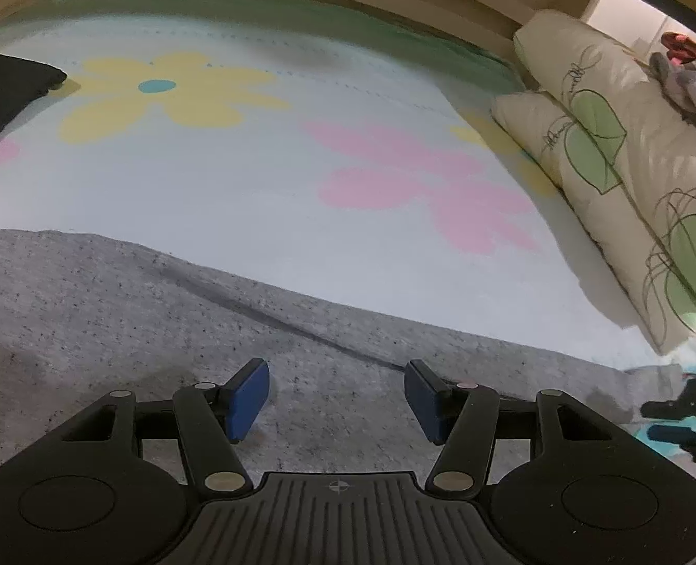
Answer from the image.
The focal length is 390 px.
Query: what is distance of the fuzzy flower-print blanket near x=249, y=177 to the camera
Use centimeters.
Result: It's 33.0 centimeters away.
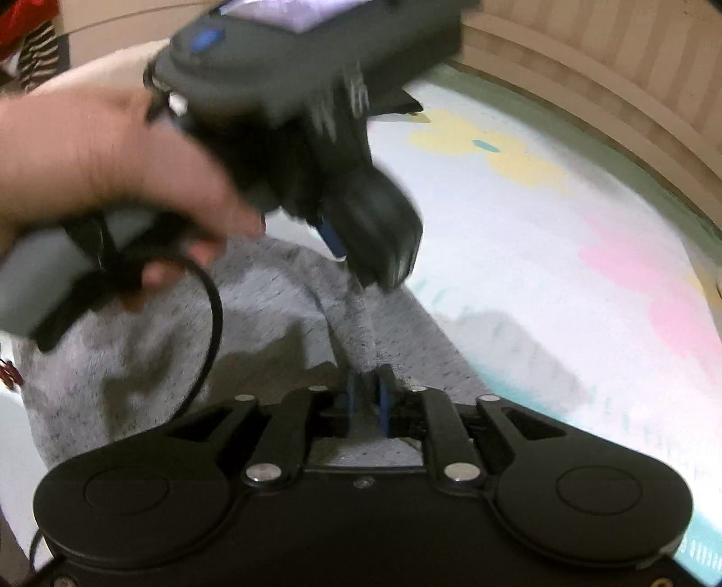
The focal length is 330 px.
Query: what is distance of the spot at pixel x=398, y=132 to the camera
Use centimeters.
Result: It's 49.7 centimeters away.
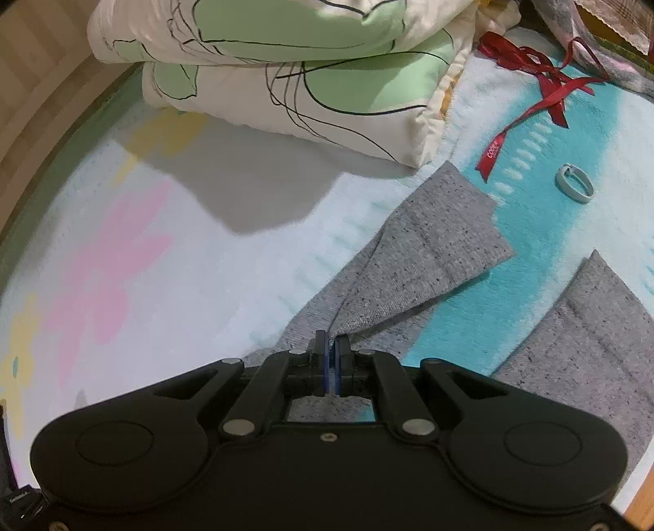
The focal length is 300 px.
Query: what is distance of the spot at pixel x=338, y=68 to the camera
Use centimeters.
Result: It's 18.5 centimeters away.
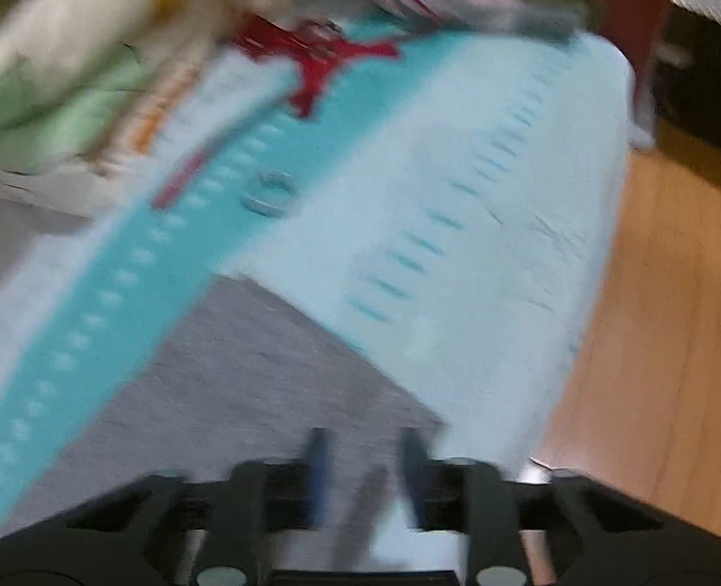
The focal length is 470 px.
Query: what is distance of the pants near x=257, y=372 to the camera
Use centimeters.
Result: It's 21.9 centimeters away.
